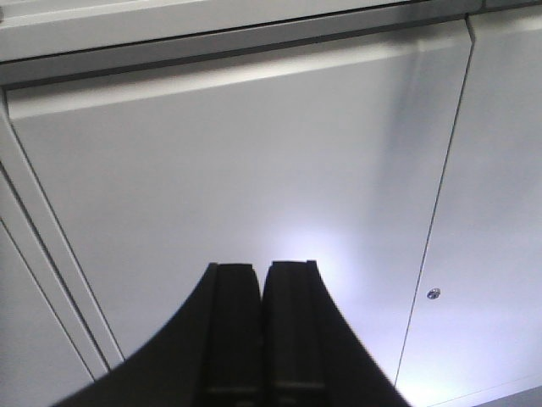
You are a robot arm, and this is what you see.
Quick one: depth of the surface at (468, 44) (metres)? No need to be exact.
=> 0.40m
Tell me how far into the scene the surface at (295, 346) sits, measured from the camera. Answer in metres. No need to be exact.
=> 0.08m
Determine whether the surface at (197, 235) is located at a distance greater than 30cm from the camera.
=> yes
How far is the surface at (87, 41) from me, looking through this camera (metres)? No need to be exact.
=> 0.32m
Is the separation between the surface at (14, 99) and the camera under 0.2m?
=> no
